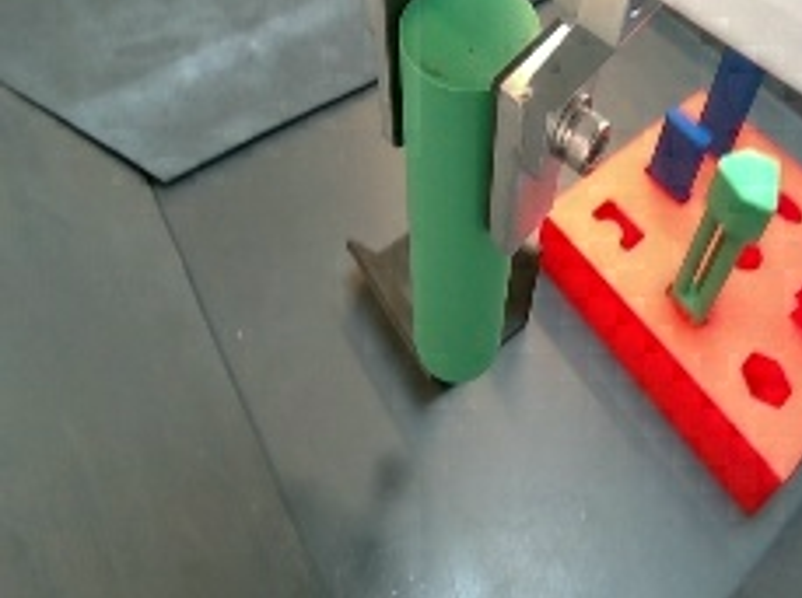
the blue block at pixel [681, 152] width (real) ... 0.04 metres
